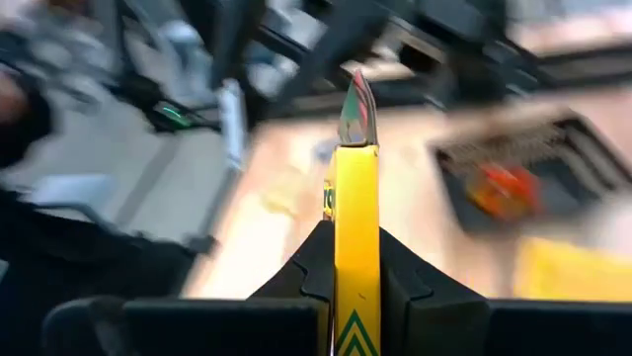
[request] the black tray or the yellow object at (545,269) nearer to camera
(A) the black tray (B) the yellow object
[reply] B
